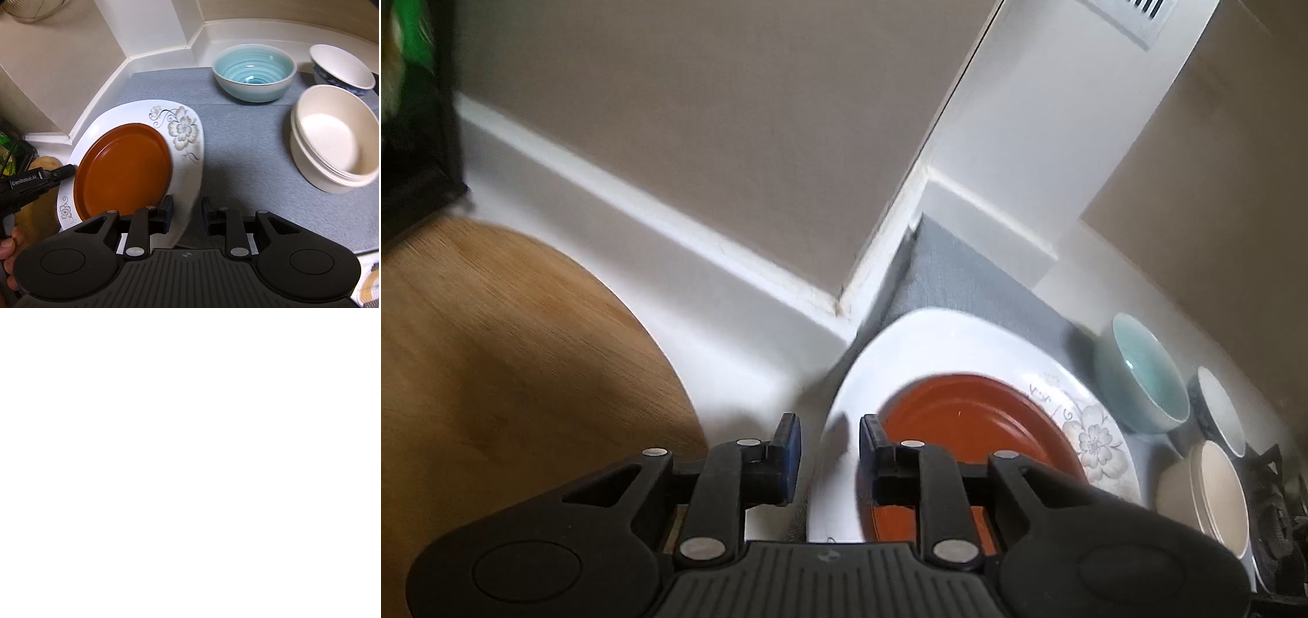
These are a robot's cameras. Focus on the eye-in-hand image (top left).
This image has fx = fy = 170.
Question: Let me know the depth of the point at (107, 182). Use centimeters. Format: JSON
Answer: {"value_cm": 20.8}

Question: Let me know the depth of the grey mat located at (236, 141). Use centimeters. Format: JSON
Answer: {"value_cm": 20.3}

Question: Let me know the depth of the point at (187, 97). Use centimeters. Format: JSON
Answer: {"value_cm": 26.2}

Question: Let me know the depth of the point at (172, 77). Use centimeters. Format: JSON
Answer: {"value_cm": 29.3}

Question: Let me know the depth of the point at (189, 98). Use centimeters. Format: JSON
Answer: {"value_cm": 26.0}

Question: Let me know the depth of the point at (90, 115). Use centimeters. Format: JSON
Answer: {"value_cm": 26.3}

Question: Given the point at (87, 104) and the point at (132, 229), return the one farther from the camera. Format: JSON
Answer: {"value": "point at (87, 104)"}

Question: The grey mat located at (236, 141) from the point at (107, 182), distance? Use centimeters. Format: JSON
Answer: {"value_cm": 16.6}

